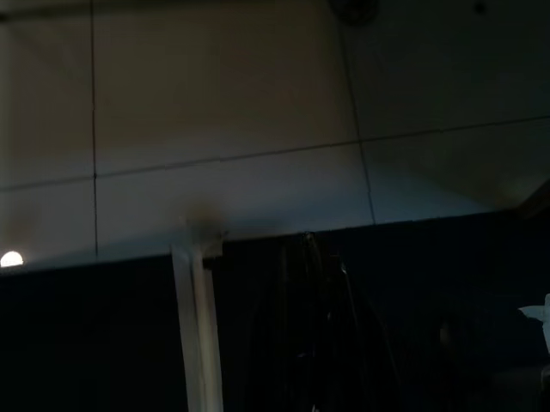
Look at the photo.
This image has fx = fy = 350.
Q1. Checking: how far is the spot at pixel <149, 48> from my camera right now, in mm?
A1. about 771mm

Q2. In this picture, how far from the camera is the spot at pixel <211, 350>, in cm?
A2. about 58.5cm

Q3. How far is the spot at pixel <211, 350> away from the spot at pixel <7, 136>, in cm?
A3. about 61.5cm

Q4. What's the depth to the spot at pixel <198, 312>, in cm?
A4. about 59.8cm

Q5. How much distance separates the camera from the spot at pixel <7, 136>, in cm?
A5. about 72.0cm

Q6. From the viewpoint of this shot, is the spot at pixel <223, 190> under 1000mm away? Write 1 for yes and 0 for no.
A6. 1

